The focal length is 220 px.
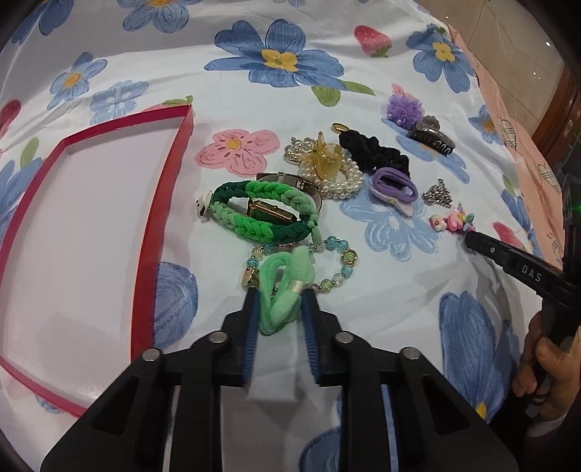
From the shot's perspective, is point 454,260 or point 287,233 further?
point 454,260

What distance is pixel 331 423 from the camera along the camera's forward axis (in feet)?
0.29

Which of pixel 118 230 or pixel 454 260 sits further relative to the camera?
pixel 454 260

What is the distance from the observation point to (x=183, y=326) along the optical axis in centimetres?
11.5

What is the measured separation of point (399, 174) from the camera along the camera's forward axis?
0.19m

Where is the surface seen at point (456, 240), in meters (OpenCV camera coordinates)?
(0.186, 0.002, 0.182)

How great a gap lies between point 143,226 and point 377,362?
172 mm

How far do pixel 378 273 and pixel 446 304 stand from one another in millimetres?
62

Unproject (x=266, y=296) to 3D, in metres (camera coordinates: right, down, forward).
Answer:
(-0.007, 0.031, 0.119)

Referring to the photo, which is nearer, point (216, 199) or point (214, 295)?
point (214, 295)

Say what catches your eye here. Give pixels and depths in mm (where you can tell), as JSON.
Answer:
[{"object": "empty red tray", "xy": [165, 203], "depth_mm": 152}, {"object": "light green hair tie", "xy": [287, 291]}, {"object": "braided green band", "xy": [262, 213]}, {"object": "floral cloth", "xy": [327, 37]}]

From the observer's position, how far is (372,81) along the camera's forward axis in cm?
38.9

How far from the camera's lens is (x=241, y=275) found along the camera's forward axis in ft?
0.46

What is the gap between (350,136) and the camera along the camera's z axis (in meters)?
0.20

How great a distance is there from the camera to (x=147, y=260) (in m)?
0.12

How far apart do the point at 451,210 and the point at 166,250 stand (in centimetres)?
29.7

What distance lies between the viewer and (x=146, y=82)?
0.25 meters

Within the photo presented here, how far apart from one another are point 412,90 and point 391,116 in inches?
10.32
